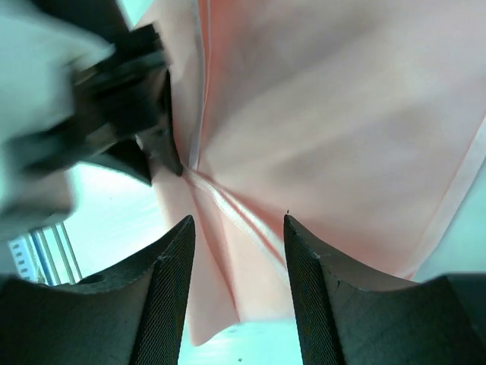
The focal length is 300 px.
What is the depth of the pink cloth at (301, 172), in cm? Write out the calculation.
Actual size: about 19.7 cm
Opposite edges: (157, 172), (476, 172)
Size in pixels = 476 - 157 = 319 px
Distance from the camera = focal length * actual size / size in pixels = 300 * 19.7 / 319 = 18.5 cm
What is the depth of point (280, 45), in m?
0.18
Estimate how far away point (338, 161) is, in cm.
17.9
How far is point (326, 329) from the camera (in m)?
0.09
